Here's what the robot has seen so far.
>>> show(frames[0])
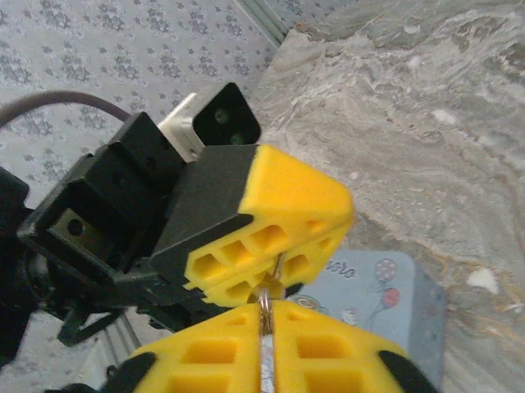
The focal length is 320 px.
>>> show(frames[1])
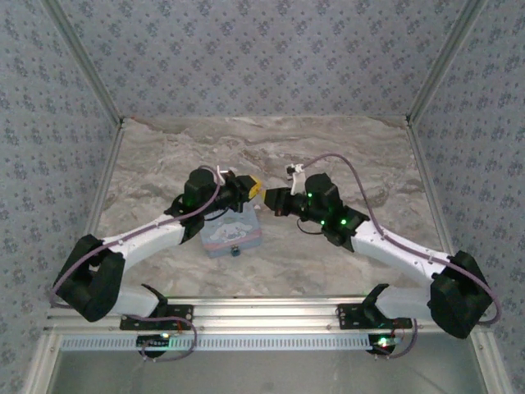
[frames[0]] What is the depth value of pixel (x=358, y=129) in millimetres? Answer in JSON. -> {"value_mm": 416}
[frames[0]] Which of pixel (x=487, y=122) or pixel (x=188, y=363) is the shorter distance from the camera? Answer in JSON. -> {"value": "pixel (x=188, y=363)"}
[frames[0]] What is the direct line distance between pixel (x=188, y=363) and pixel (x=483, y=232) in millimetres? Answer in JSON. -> {"value_mm": 279}
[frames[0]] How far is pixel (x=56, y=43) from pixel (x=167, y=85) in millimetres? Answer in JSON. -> {"value_mm": 191}
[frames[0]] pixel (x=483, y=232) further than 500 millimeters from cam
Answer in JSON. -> {"value": false}
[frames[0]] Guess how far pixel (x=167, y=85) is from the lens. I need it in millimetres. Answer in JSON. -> {"value_mm": 640}
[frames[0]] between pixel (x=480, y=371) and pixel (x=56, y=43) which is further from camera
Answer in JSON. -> {"value": "pixel (x=56, y=43)"}
